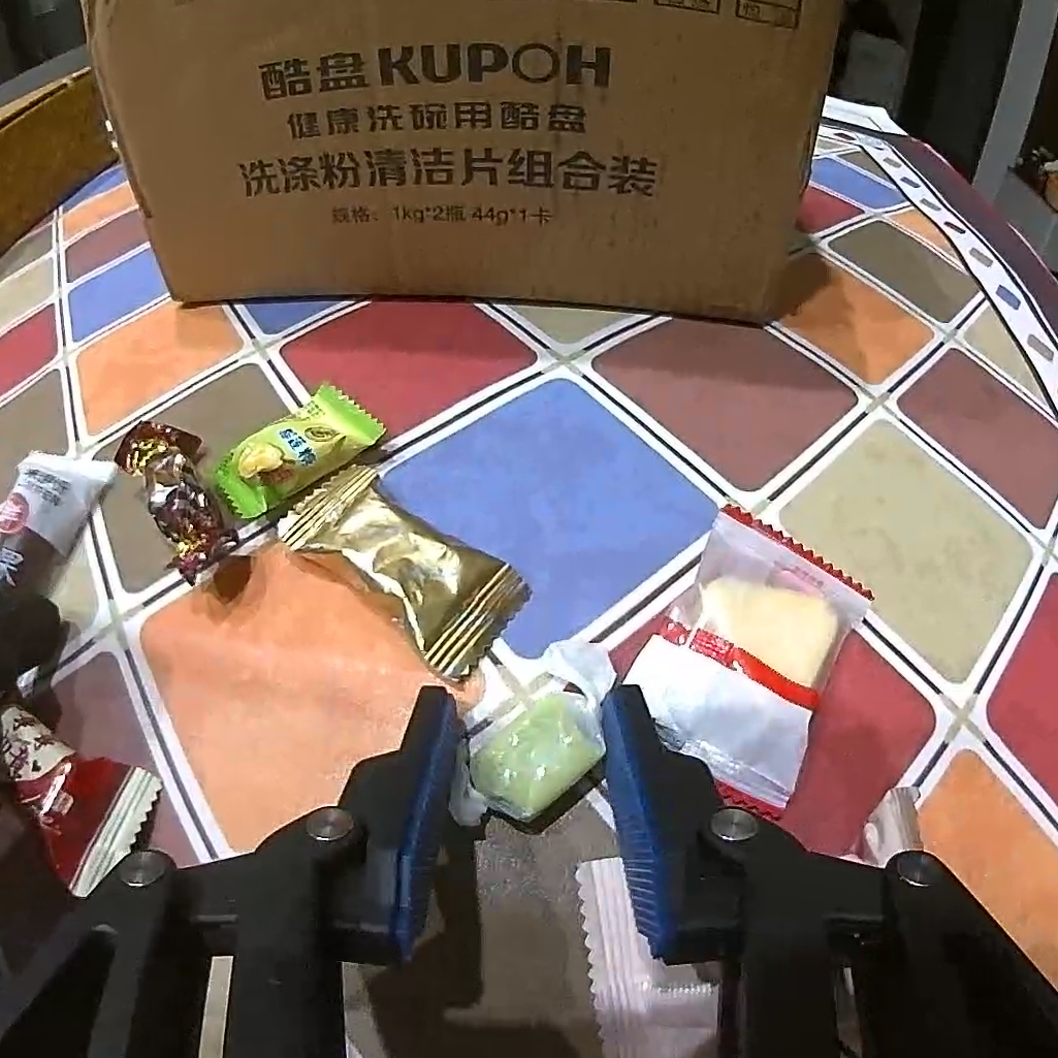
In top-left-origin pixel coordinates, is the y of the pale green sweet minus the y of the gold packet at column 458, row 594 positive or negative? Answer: Positive.
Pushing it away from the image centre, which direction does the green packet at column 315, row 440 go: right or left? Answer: Left.
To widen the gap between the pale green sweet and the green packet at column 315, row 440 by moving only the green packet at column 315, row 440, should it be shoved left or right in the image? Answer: Left.
